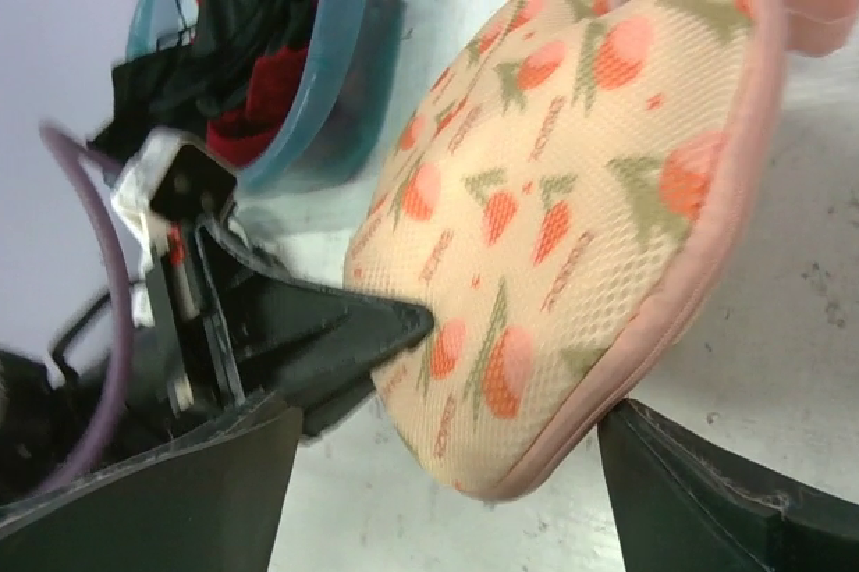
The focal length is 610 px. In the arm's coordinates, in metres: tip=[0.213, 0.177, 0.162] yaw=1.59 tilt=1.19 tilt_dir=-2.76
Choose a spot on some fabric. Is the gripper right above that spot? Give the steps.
Fabric: pixel (561, 205)
Spot straight below the gripper: (494, 410)
Gap right in the picture: about 0.016 m
Gap up in the picture: about 0.058 m
Picture right, in the arm's axes = (cos(yaw), sin(yaw)) = (cos(1.59), sin(1.59)) = (-0.019, 1.000)
Picture up, in the arm's axes = (-sin(yaw), cos(yaw)) = (-1.000, -0.019)
Move = gap right * picture right + gap up * picture up = 0.016 * (-0.019, 1.000) + 0.058 * (-1.000, -0.019) = (-0.058, 0.015) m
Goal = tip + move = (0.213, 0.177) + (-0.058, 0.015) = (0.155, 0.192) m
Distance to move = sqrt((-0.058)^2 + 0.015^2) = 0.060 m
Lined up (within 0.02 m)? 0.060 >= 0.02, so no
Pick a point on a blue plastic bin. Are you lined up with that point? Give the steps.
Blue plastic bin: pixel (315, 156)
Spot straight below the gripper: (494, 410)
Gap right in the picture: about -0.229 m
Gap up in the picture: about 0.184 m
Picture right, in the arm's axes = (cos(yaw), sin(yaw)) = (cos(1.59), sin(1.59)) = (-0.019, 1.000)
Picture up, in the arm's axes = (-sin(yaw), cos(yaw)) = (-1.000, -0.019)
Move = gap right * picture right + gap up * picture up = -0.229 * (-0.019, 1.000) + 0.184 * (-1.000, -0.019) = (-0.180, -0.232) m
Goal = tip + move = (0.213, 0.177) + (-0.180, -0.232) = (0.033, -0.055) m
Distance to move = sqrt((-0.180)^2 + (-0.232)^2) = 0.294 m
Lined up (within 0.02 m)? 0.294 >= 0.02, so no
